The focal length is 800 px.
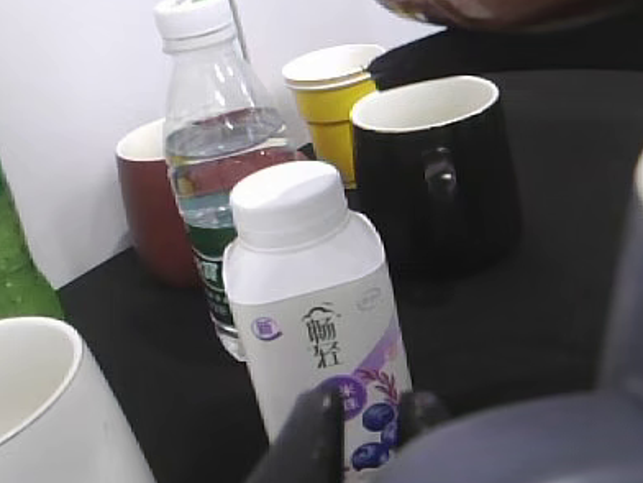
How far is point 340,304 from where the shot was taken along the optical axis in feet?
0.852

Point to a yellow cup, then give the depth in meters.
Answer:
[333,91], 0.504 meters

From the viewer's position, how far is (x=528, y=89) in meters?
0.620

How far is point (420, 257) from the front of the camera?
1.331 ft

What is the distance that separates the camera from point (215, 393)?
0.360 meters

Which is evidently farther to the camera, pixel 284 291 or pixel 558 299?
pixel 558 299

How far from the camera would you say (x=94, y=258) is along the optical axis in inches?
20.03

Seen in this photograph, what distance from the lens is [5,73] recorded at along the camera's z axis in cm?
45.6

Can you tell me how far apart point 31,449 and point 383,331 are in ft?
0.370

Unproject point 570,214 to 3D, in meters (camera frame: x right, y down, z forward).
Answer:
(0.135, -0.015, 0.434)

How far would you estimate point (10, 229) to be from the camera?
398 millimetres

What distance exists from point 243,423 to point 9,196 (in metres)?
0.165

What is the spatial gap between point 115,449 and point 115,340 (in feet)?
0.538

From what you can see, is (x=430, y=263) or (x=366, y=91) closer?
(x=430, y=263)

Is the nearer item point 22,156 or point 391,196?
point 391,196

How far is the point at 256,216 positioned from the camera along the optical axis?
259 millimetres

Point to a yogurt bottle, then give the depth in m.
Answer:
[317,326], 0.261 m

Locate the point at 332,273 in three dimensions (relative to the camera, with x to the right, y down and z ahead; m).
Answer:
(0.003, 0.010, 0.259)

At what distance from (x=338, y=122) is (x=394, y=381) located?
0.859 ft

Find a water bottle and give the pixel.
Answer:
(220,148)

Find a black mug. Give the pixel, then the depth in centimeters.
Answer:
[442,161], 38.6 centimeters
